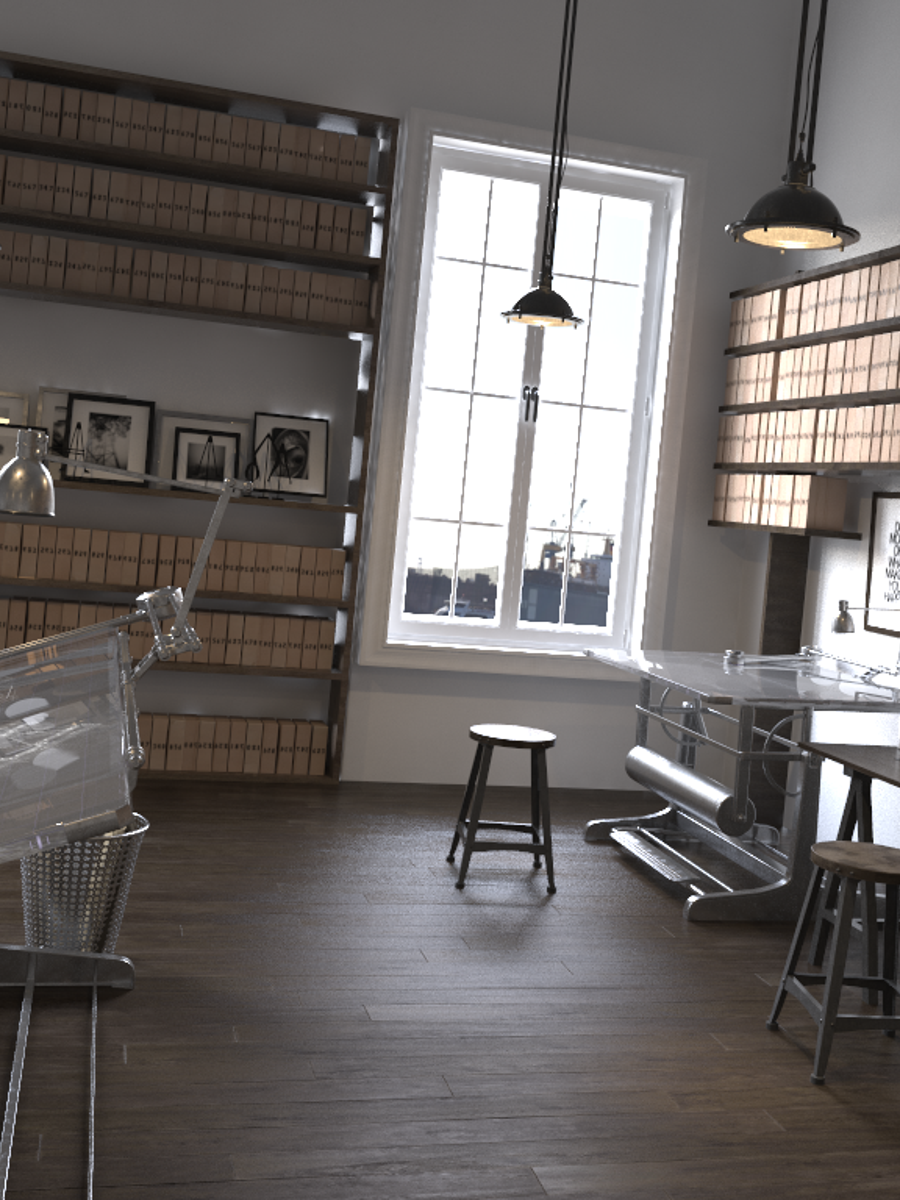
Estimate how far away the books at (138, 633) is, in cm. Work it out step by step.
Endpoints: (139, 611), (135, 661)
Physical size ≈ 22.3 cm
Apparent size = √((139 - 135)² + (661 - 611)²) = 50 px
Focal length ≈ 1380 px
Distance from the camera = focal length × physical size / apparent size = 1380 × 22.3 / 50 = 615.5 cm
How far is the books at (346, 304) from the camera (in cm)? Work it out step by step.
Endpoints: (348, 277), (342, 324)
Physical size ≈ 21.6 cm
Apparent size = √((348 - 342)² + (324 - 277)²) = 47 px
Distance from the camera = focal length × physical size / apparent size = 1380 × 21.6 / 47 = 634.2 cm
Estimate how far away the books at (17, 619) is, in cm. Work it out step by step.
Endpoints: (18, 598), (14, 646)
Physical size ≈ 20.9 cm
Apparent size = √((18 - 14)² + (646 - 598)²) = 48 px
Distance from the camera = focal length × physical size / apparent size = 1380 × 20.9 / 48 = 600.9 cm
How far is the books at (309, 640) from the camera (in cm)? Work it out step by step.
Endpoints: (312, 617), (309, 669)
Physical size ≈ 24.1 cm
Apparent size = √((312 - 309)² + (669 - 617)²) = 52 px
Distance from the camera = focal length × physical size / apparent size = 1380 × 24.1 / 52 = 639.6 cm
